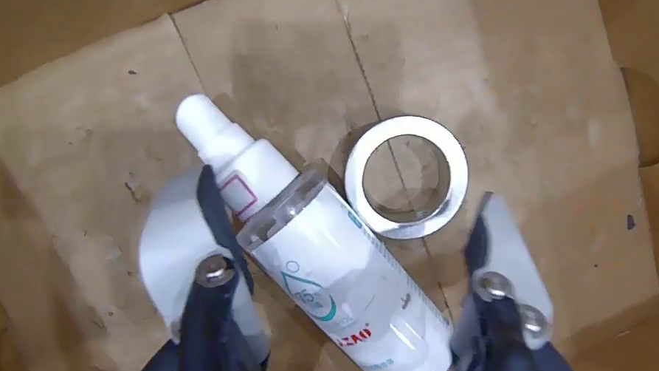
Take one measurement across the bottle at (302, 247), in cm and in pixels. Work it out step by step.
True size ≈ 3.5 cm
Endpoints: (270, 275), (350, 208)
Size in pixels = √((350 - 270)² + (275 - 208)²) = 104 px
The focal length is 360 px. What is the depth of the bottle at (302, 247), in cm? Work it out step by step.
Distance = focal length × true size / size in pixels = 360 × 3.5 / 104 = 12.1 cm
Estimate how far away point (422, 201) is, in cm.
15.6
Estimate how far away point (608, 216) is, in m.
0.17
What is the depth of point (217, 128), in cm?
12.3
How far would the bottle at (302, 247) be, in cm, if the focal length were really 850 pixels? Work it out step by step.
Distance = focal length × true size / size in pixels = 850 × 3.5 / 104 = 28.6 cm
